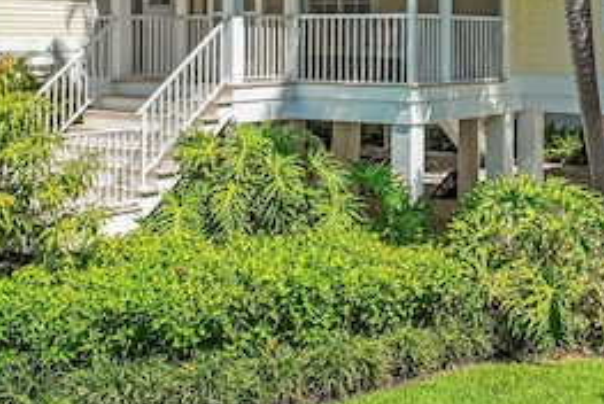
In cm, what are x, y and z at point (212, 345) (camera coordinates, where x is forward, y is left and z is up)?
(823, 72, -118)

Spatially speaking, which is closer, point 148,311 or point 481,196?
point 148,311

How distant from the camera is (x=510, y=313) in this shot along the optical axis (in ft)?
29.8

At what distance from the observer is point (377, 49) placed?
13.4m

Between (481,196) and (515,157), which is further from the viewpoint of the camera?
(515,157)

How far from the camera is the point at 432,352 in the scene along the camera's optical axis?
28.5ft

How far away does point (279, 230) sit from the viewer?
10768 mm

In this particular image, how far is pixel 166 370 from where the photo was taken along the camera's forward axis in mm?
7915

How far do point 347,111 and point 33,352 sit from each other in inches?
251

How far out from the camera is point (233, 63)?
503 inches

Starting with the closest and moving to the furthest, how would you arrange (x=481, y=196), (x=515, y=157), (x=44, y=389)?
1. (x=44, y=389)
2. (x=481, y=196)
3. (x=515, y=157)

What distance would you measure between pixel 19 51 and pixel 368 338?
39.5 feet

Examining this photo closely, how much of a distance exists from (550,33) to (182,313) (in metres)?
8.96

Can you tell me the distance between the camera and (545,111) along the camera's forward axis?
1485cm

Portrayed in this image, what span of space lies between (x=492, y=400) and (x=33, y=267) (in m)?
4.09

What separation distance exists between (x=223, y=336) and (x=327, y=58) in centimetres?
625

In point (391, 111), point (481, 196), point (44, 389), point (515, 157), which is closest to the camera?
point (44, 389)

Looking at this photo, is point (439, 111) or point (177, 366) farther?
point (439, 111)

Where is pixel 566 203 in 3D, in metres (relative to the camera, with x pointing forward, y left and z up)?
(9.69, -2.76, -0.02)

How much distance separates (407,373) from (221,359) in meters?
1.73

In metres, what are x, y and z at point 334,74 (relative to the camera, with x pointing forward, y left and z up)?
(13.60, -0.47, 1.84)

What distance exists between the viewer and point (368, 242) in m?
9.68

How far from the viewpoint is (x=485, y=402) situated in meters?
7.96
